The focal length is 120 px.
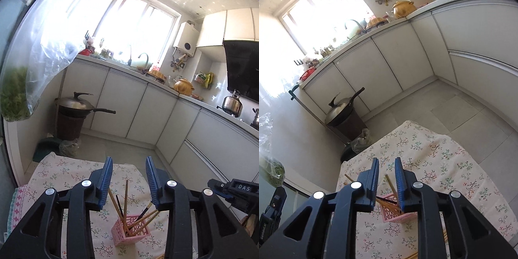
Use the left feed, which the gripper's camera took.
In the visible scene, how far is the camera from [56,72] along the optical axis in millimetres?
201

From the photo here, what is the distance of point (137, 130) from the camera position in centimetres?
138.1

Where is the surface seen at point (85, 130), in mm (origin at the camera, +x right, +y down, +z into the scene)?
(-460, 11, 1252)

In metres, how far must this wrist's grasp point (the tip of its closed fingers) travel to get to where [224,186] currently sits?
0.17

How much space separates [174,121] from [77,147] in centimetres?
100.5

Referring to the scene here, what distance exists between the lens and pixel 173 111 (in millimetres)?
1328

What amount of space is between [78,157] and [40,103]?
52.8cm

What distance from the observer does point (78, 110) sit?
83.2 centimetres

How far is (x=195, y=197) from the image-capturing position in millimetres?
68

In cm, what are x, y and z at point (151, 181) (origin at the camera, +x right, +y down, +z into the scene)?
(1.8, 4.2, 9.1)

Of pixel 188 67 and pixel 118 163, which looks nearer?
pixel 118 163

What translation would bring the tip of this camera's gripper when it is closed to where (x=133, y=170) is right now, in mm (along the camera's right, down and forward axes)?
(19, 179, 499)

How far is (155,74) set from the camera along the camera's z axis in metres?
1.33

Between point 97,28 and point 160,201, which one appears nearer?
point 160,201

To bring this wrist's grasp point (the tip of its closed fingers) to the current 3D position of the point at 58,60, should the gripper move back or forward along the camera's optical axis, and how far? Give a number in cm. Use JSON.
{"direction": "forward", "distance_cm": 6.1}

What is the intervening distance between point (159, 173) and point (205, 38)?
6.293ft

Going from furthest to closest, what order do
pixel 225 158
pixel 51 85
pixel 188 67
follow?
pixel 188 67, pixel 51 85, pixel 225 158

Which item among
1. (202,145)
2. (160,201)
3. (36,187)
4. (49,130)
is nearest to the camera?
(160,201)

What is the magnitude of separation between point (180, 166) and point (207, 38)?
166.7 cm

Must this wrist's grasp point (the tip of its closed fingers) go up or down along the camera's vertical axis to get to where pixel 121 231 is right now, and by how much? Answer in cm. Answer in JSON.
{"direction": "down", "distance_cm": 21.9}

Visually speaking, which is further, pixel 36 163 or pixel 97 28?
pixel 97 28

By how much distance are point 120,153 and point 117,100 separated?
537 mm

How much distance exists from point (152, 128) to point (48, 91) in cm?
112.5

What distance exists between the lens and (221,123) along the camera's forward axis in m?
0.73

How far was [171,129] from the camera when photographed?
1309mm

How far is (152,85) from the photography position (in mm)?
1182

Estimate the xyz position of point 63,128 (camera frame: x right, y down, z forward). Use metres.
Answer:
(-0.542, -0.010, 0.907)
